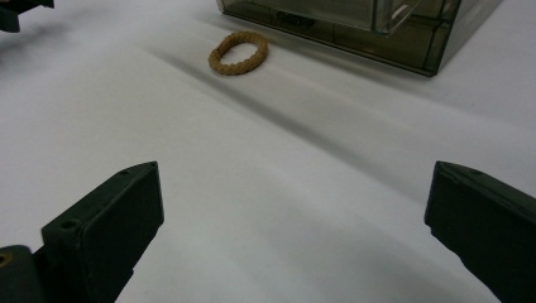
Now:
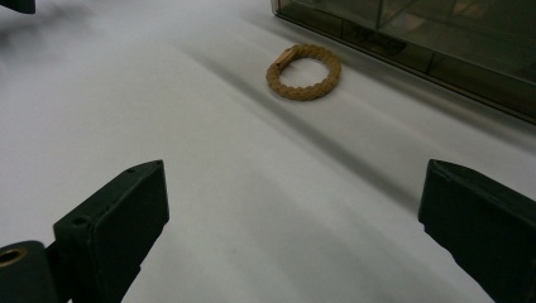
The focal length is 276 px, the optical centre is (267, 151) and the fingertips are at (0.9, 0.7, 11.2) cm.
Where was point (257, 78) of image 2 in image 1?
[202, 63]
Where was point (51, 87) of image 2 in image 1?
[36, 90]
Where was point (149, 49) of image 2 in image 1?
[118, 51]
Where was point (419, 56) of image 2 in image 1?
[325, 29]
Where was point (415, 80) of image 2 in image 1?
[325, 49]
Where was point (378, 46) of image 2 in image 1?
[297, 25]
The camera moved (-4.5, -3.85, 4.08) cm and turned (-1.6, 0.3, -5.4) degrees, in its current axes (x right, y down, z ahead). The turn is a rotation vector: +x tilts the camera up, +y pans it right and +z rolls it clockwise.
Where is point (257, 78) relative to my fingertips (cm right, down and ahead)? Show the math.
Same point in image 1: (202, 63)
Lens distortion: small
Without the rotation = (202, 63) rotated by (1.6, -0.3, 5.4) degrees = (209, 48)
Parallax in x = 209 - 257 = -48 px
Pixels from centre = 209 - 267 = -58 px
Depth = (focal length * move right - pixels from centre * move ahead) / parallax = (276 * (-4.5) - (-58) * 4.08) / (-48) = (-1242 - (-236.64)) / (-48) = -1005.36 / (-48) = 20.9 cm
Right of the camera = (x - centre x) * depth / focal length = (257 - 267) * 20.9 / 276 = -0.8 cm
Down from the camera = (y - centre y) * depth / focal length = (78 - 151) * 20.9 / 276 = -5.5 cm
Offset = (right, down, depth) - fingertips = (-0.8, -5.5, 20.9) - (0.9, 0.7, 11.2) = (-1.7, -6.2, 9.7) cm
Would closing now pinch that exact spot? no
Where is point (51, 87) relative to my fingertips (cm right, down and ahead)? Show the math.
Same point in image 1: (36, 90)
Lens distortion: small
Without the rotation = (36, 90) rotated by (1.6, -0.3, 5.4) degrees = (39, 60)
Parallax in y = 60 - 87 = -27 px
Pixels from centre = 60 - 151 = -91 px
Depth = (focal length * move down - pixels from centre * move ahead) / parallax = (276 * (-3.85) - (-91) * 4.08) / (-27) = (-1062.6 - (-371.28)) / (-27) = -691.32 / (-27) = 25.6 cm
Right of the camera: about -20.3 cm
Down from the camera: about -6.0 cm
Offset = (right, down, depth) - fingertips = (-20.3, -6.0, 25.6) - (0.9, 0.7, 11.2) = (-21.2, -6.7, 14.4) cm
Would closing now pinch that exact spot? no
